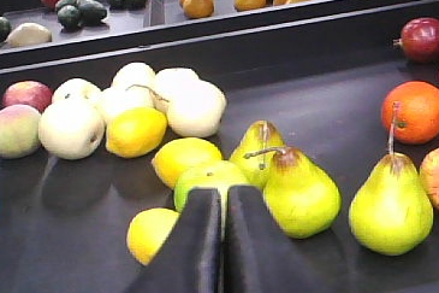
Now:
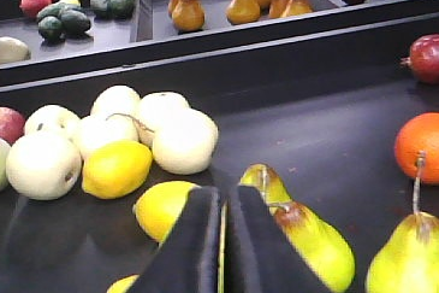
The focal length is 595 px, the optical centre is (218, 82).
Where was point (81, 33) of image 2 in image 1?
[97, 21]
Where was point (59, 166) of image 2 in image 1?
[85, 130]
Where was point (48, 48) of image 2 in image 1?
[67, 35]
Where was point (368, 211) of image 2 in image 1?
[356, 165]
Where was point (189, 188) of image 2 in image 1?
[200, 143]
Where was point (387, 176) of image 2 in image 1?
[375, 137]
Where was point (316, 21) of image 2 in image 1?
[317, 7]
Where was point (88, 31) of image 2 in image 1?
[104, 20]
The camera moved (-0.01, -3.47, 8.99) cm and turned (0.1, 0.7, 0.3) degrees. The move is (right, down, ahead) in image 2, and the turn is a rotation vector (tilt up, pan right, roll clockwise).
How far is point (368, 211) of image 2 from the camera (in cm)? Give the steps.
Same point in image 1: (356, 165)
Lens distortion: small
Corrected for the turn = (356, 165) rotated by (-0.1, -0.7, -0.3) degrees = (349, 165)
Parallax in y = 165 − 211 = -46 px
Pixels from centre = 165 − 82 = 83 px
Depth = (focal length × move down − pixels from centre × move ahead) / parallax = (595 × (-3.47) − 83 × 8.99) / (-46) = (-2064.65 − 746.17) / (-46) = -2810.82 / (-46) = 61.1 cm
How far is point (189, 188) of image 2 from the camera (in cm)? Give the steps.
Same point in image 1: (200, 143)
Lens distortion: small
Corrected for the turn = (200, 143) rotated by (-0.1, -0.7, -0.3) degrees = (193, 144)
Parallax in y = 144 − 188 = -44 px
Pixels from centre = 144 − 82 = 62 px
Depth = (focal length × move down − pixels from centre × move ahead) / parallax = (595 × (-3.47) − 62 × 8.99) / (-44) = (-2064.65 − 557.38) / (-44) = -2622.03 / (-44) = 59.6 cm
